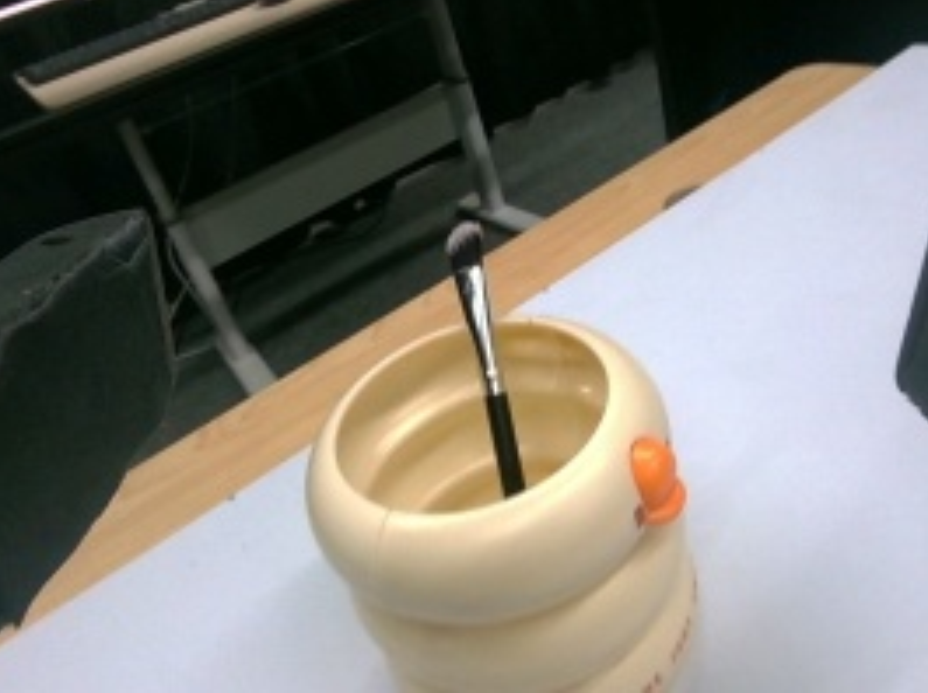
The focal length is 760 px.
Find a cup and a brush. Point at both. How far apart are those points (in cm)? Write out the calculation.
Cup: at (523, 593), depth ~ 18.1 cm
Brush: at (467, 239), depth ~ 24.5 cm
Offset in the image plane ~ 8.8 cm
Depth offset = 24.5 - 18.1 = 6.4 cm
Total distance = sqrt(offset in the image plane**2 + depth offset**2) = sqrt(8.8**2 + 6.4**2) = 10.9 cm
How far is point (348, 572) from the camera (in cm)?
19.2
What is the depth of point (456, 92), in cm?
189.4
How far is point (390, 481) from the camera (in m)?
0.253
